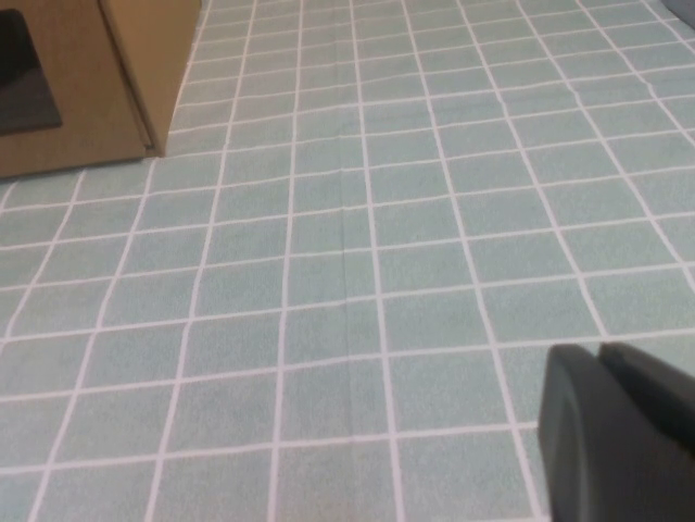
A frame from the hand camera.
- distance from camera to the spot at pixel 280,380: 29.3 centimeters.
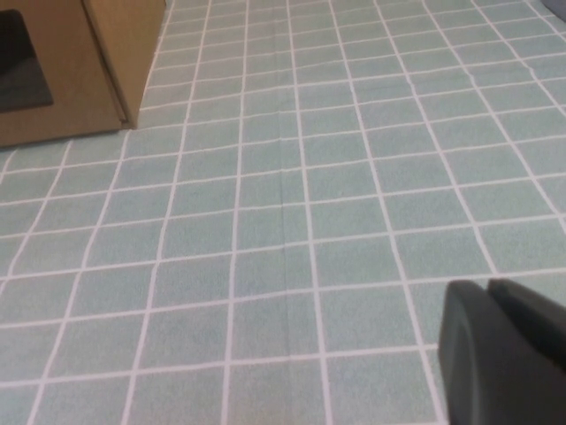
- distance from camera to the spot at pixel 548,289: 27.7 centimeters.
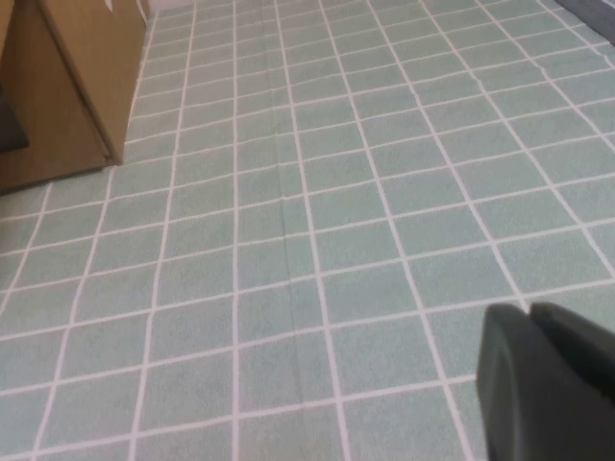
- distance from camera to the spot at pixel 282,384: 27.5 centimeters.
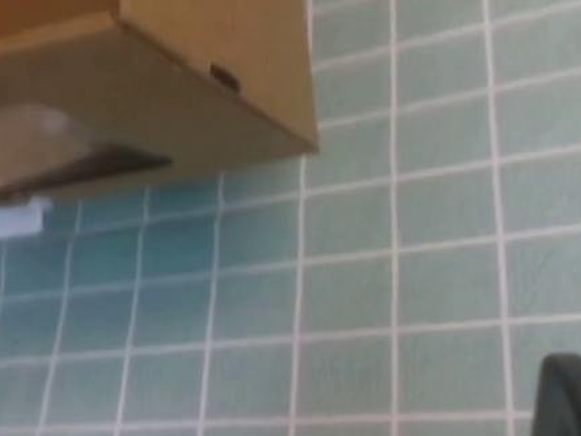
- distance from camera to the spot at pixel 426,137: 39.9 centimeters.
